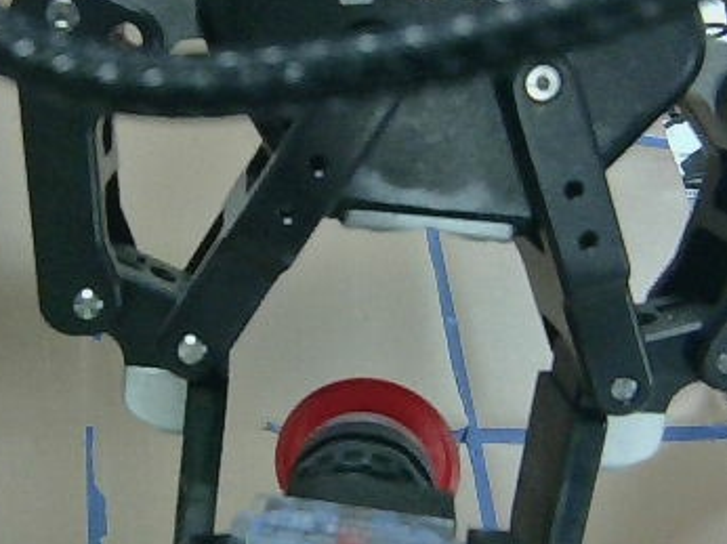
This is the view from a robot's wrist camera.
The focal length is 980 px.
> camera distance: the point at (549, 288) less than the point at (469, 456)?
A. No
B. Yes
B.
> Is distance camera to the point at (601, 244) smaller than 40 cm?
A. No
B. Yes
B.
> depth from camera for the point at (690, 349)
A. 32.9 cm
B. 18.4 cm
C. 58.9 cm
B.
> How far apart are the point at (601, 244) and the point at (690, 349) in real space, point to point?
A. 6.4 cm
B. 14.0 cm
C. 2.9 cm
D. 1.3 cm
C.
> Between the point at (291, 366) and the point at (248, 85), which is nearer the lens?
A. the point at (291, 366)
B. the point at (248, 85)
B.
